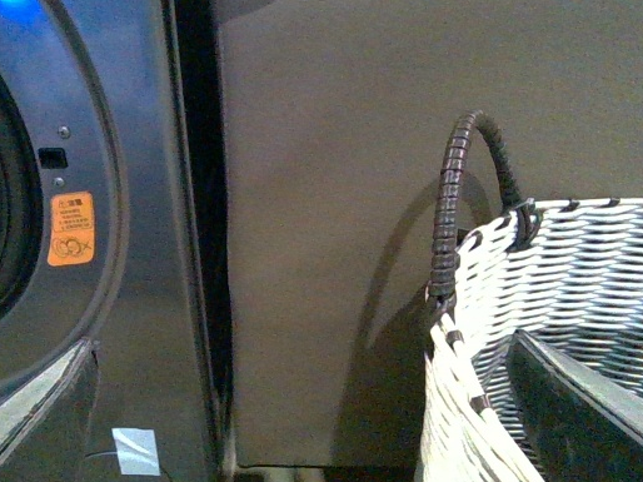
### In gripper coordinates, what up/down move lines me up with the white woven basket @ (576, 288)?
down by 17.1 cm

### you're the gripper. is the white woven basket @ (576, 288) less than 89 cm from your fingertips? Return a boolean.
true

